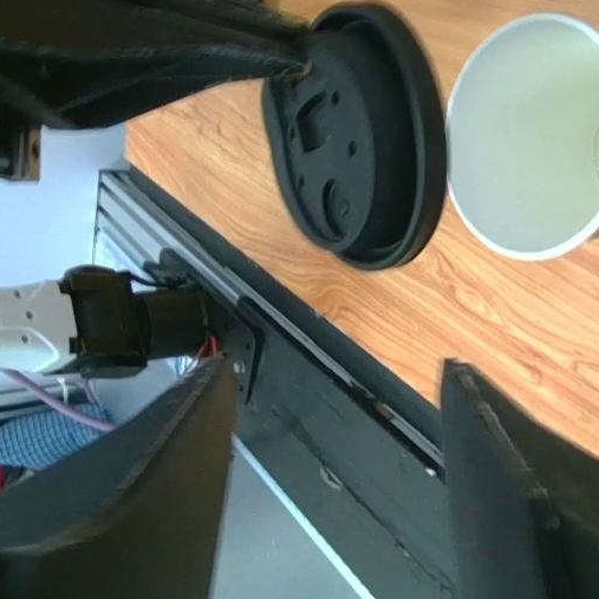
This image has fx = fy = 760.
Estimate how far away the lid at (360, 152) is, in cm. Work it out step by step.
Physical size ≈ 8.6 cm
Opposite edges: (330, 8), (385, 269)
Size in the image = √((385 - 330)² + (269 - 8)²) = 267 px
Distance from the camera = focal length × physical size / size in the image = 760 × 8.6 / 267 = 24.5 cm
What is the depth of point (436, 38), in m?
0.443
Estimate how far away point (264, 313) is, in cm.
63.5
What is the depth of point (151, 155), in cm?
79.5
